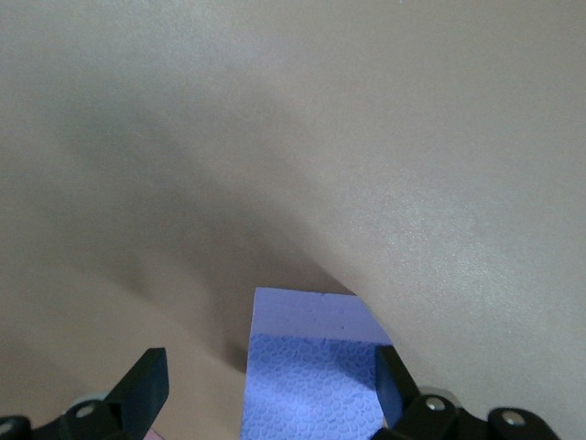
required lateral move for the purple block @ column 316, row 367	Right
